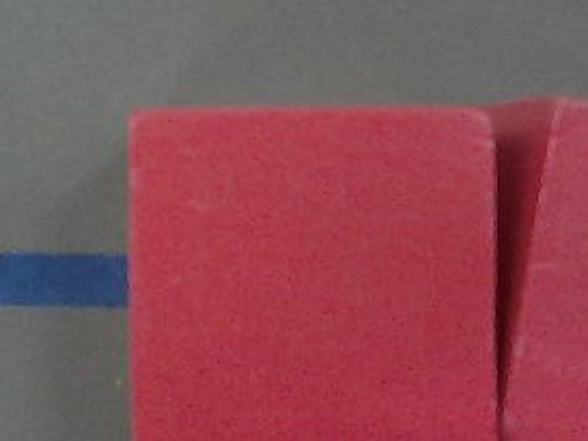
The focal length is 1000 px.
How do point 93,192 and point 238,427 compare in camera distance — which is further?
point 93,192

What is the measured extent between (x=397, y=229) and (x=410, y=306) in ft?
0.037

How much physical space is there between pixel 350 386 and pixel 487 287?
2.4 centimetres

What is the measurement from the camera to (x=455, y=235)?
5.63 inches

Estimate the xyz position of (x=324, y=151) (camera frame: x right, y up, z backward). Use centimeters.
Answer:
(0.4, 1.0, -14.1)

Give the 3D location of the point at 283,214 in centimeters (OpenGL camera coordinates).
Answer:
(-0.2, 0.1, -14.1)

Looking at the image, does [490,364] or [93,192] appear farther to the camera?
[93,192]

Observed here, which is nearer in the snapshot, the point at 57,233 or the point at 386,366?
the point at 386,366

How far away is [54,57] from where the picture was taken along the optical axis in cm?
18.3

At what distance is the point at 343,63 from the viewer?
187 mm

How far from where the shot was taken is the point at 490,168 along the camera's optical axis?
0.468 ft

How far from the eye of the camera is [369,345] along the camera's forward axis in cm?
14.4

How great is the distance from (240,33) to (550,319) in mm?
79

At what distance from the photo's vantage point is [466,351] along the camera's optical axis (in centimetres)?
14.4

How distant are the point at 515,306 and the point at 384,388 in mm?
22

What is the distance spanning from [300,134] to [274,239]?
0.050 ft

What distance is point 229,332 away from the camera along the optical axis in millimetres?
142

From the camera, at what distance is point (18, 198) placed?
0.607 ft

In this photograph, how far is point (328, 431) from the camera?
14.4 centimetres

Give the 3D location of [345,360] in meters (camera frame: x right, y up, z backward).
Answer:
(0.007, -0.020, -0.143)
